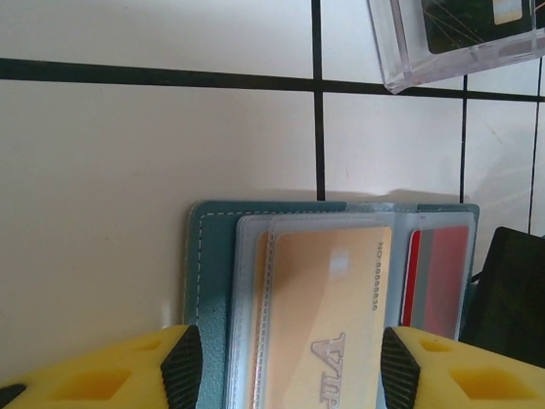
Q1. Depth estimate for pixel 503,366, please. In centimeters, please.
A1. It's about 6.8 cm away.

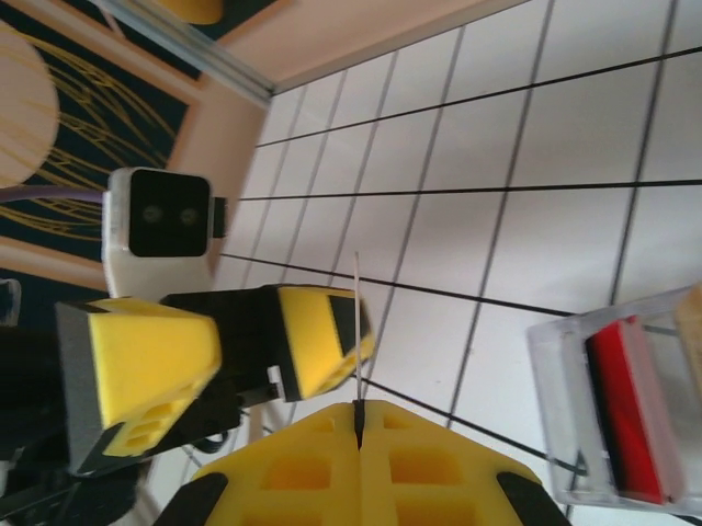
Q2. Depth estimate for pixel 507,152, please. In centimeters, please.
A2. It's about 38.8 cm away.

